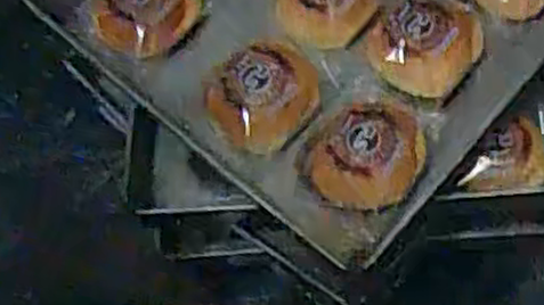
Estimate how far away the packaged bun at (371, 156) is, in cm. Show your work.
Edges: (301, 158), (426, 158)
True size ≈ 10.5 cm
Size in pixels = 426 - 301 = 125 px
Focal length ≈ 840 px
Distance = focal length * true size / size in pixels = 840 * 10.5 / 125 = 70.6 cm
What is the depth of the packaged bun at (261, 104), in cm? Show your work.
Edges: (221, 135), (306, 57)
True size ≈ 10.3 cm
Size in pixels = sqrt((306 - 221)^2 + (135 - 57)^2) = 115 px
Distance = focal length * true size / size in pixels = 840 * 10.3 / 115 = 75.2 cm
